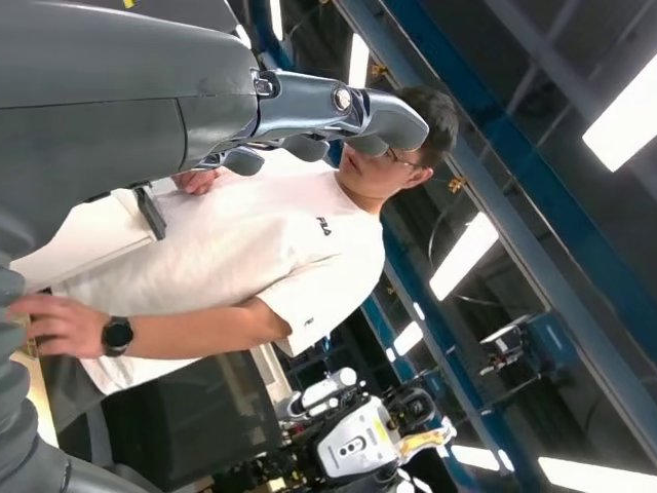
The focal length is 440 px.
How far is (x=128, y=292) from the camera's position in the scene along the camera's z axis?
2.423 feet

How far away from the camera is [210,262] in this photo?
29.60 inches

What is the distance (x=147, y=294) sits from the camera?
0.740 metres

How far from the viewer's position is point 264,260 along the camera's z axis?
2.481 feet

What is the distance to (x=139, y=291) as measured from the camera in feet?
2.423

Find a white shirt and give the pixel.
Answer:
[270,248]
